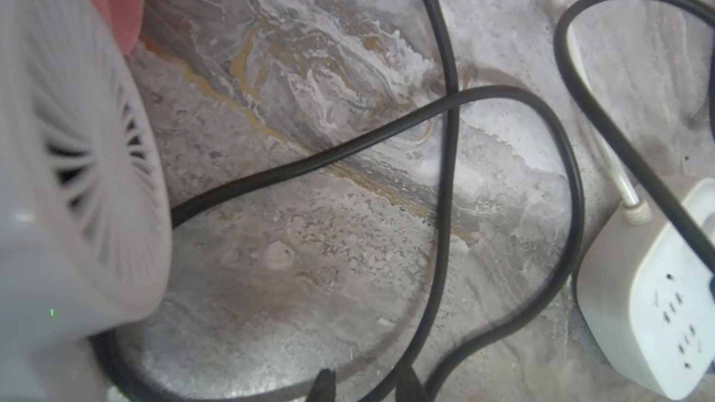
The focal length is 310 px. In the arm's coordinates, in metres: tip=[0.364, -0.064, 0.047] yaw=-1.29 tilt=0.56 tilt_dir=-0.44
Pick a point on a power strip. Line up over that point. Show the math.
Power strip: pixel (659, 324)
Going straight down, the gripper lands at: (336, 336)
Error right in the image ≈ 0.156 m
Error up in the image ≈ -0.008 m (measured in the arm's xy plane; from this camera angle, the point appears above the landing spot)
Image right, in the arm's axes = (cos(yaw), sin(yaw)) = (cos(-1.29), sin(-1.29)) = (0.277, -0.961)
Image up, in the arm's axes = (-sin(yaw), cos(yaw)) = (0.961, 0.277)
Move = error right × image right + error up × image up = 0.156 × (0.277, -0.961) + (-0.008) × (0.961, 0.277) = (0.036, -0.152) m
Goal = tip + move = (0.364, -0.064) + (0.036, -0.152) = (0.400, -0.216) m
Distance to move = √(0.036² + (-0.152)²) = 0.156 m
Already lined up (within 0.02 m)? 0.156 ≥ 0.02, so no
